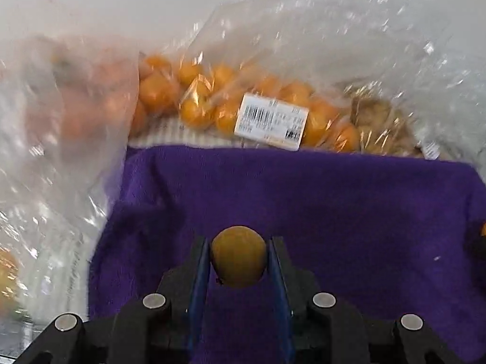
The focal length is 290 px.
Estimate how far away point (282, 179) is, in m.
0.21
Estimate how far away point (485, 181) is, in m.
0.29
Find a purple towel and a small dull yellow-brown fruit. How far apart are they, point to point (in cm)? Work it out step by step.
Purple towel: pixel (337, 212), depth ≈ 21.5 cm
Small dull yellow-brown fruit: pixel (238, 255), depth ≈ 11.0 cm
Offset across the image ≈ 7.7 cm
Depth offset = 21.5 − 11.0 = 10.5 cm
Straight-line distance = √(offset across the image² + depth offset²) = √(7.7² + 10.5²) = 13.0 cm
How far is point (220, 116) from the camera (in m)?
0.24
